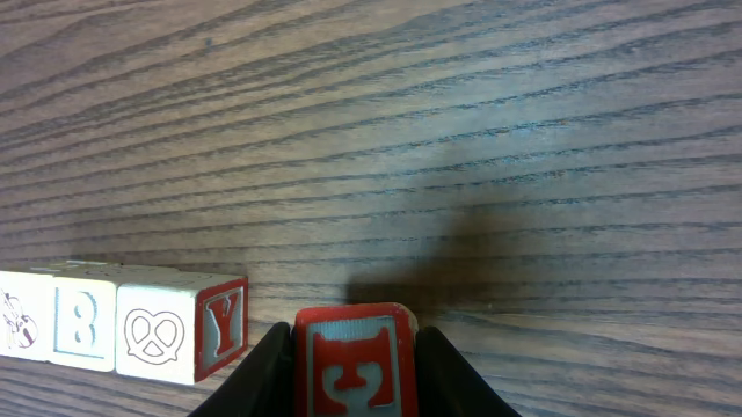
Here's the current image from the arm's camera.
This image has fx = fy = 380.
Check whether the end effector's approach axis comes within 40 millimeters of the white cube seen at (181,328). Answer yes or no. No.
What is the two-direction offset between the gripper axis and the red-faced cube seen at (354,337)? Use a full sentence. The planar move that aligns the end effector with the red-faced cube seen at (354,337) is 3 millimeters left and 10 millimeters up.
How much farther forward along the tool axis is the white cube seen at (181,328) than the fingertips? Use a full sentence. Counting only the direction the gripper points, the white cube seen at (181,328) is ahead of the jaw tips by 18 millimeters.
